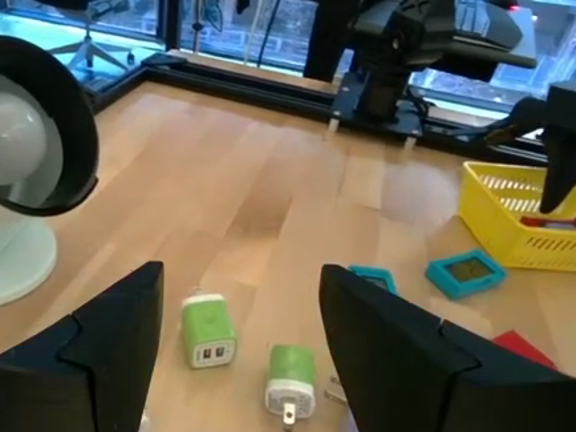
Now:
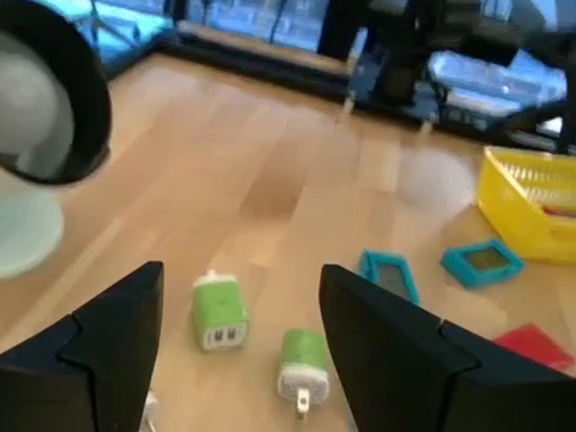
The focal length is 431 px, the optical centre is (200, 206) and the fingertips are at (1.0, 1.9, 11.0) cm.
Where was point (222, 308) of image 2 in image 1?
[211, 326]
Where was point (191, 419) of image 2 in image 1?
out of view
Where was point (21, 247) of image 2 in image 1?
[16, 274]
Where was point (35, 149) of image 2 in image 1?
[26, 180]
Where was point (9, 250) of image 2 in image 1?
[4, 277]
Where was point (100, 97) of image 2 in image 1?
[87, 129]
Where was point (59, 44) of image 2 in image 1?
[46, 81]
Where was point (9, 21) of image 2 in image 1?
out of view
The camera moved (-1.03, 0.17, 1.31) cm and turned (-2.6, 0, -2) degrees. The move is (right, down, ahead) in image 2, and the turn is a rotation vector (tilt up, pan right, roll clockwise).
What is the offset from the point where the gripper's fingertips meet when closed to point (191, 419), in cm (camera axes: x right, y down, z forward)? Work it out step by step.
Match in image 1: out of view, so can't triangulate
Depth ≈ 25.0 cm
Right of the camera = (x - centre x) · depth / focal length = (191 - 200) · 25.0 / 431 = -0.5 cm
Down from the camera = (y - centre y) · depth / focal length = (419 - 206) · 25.0 / 431 = 12.4 cm
From the fingertips = (right, down, depth) - fingertips = (-0.5, 12.4, 25.0) - (1.0, 1.9, 11.0) = (-1.5, 10.5, 14.0) cm
Is that point where the fingertips would close? no
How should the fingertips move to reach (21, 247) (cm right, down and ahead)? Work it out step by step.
Match in image 1: (16, 274)
Lens distortion: small
Corrected for the turn = (16, 274) rotated by (2.6, 0, 2) degrees = (15, 248)
Disparity in x = 15 - 21 = -6 px, too small to triangulate
Depth ≈ 32.6 cm
Right of the camera = (x - centre x) · depth / focal length = (21 - 200) · 32.6 / 431 = -13.5 cm
Down from the camera = (y - centre y) · depth / focal length = (247 - 206) · 32.6 / 431 = 3.1 cm
From the fingertips = (right, down, depth) - fingertips = (-13.5, 3.1, 32.6) - (1.0, 1.9, 11.0) = (-14.5, 1.2, 21.6) cm
Is that point where the fingertips would close? no
